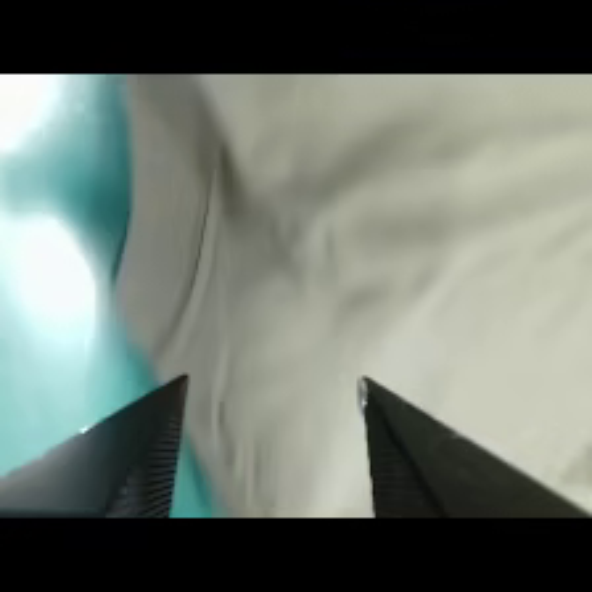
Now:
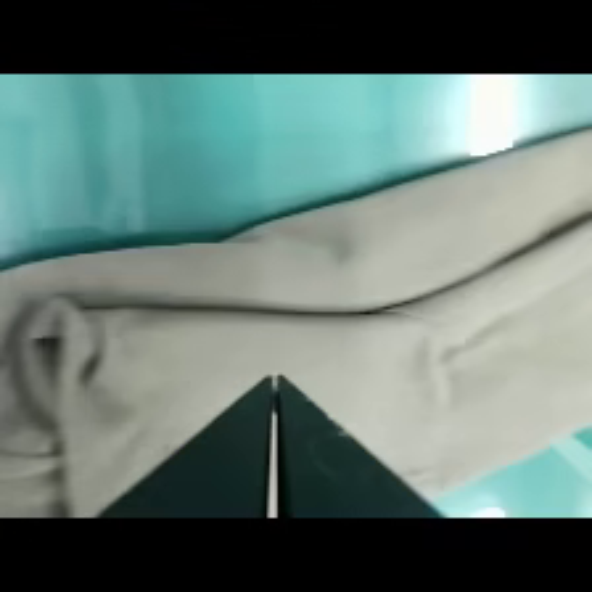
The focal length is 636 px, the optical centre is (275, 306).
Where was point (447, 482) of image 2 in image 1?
out of view
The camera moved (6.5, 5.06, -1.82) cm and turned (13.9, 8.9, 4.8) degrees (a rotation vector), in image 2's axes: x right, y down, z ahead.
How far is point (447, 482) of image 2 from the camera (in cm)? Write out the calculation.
In image 1: out of view, so can't triangulate
Estimated depth ≈ 37.5 cm
